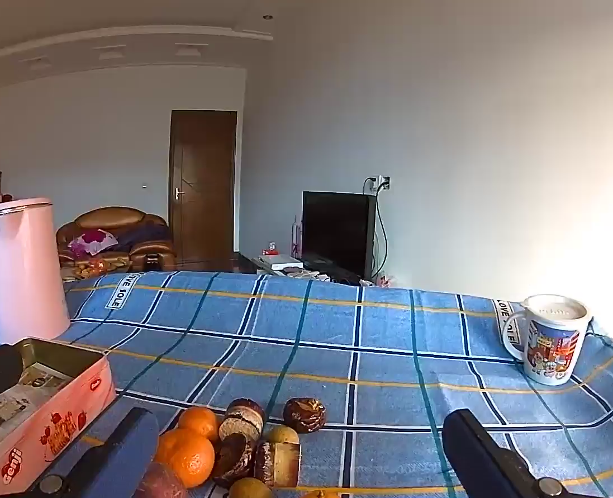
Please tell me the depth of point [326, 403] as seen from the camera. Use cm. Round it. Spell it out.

thirty-one centimetres

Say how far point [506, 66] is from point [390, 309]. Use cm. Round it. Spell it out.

one hundred twenty-five centimetres

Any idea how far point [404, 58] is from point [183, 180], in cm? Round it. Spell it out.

three hundred forty centimetres

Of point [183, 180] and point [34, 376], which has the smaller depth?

point [34, 376]

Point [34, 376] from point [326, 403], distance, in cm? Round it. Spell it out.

thirty-five centimetres

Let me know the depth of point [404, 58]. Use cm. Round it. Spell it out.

one hundred sixty-one centimetres

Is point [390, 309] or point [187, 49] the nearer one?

point [390, 309]

